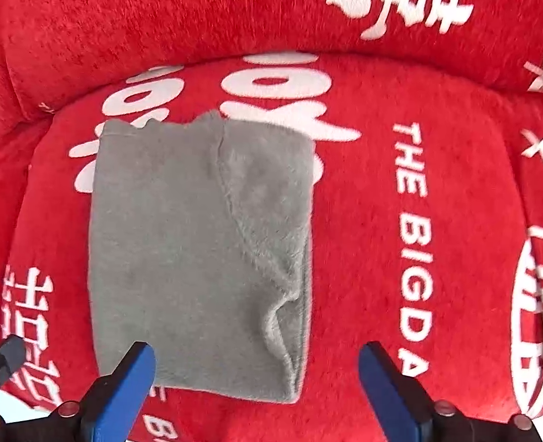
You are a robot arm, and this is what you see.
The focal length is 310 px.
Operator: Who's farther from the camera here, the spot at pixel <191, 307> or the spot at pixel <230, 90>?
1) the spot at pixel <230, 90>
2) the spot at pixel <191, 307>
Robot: 1
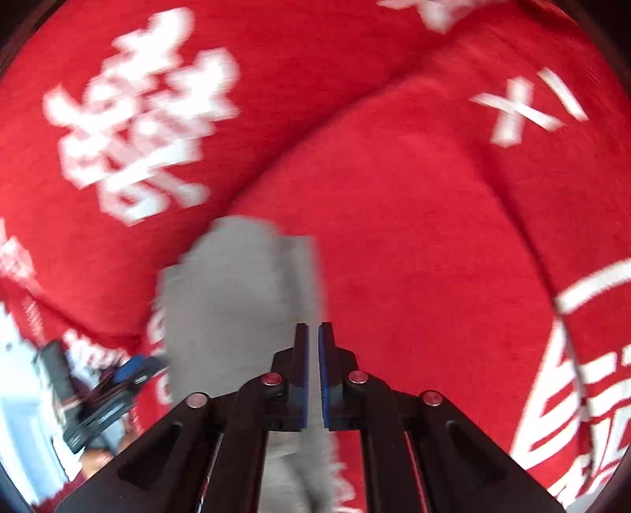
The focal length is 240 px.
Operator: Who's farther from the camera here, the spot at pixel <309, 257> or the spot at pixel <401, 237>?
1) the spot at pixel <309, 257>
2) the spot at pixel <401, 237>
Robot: 1
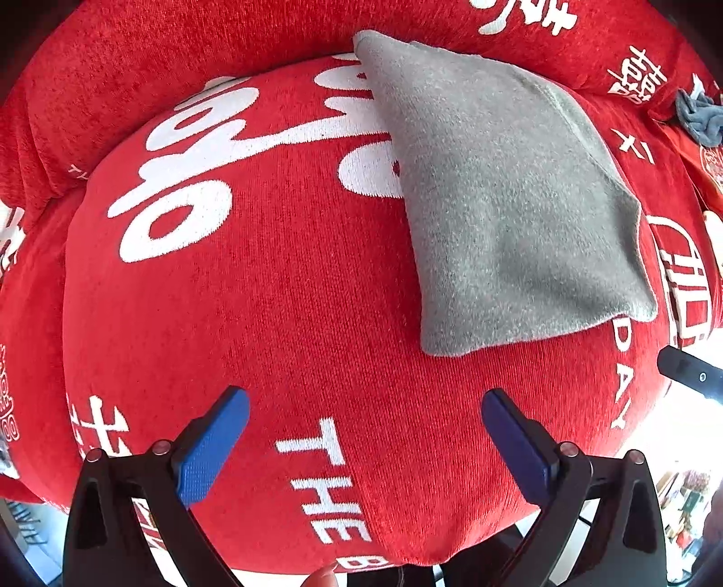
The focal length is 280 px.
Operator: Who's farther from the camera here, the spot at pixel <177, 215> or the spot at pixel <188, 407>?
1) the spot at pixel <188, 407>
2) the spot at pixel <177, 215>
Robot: 2
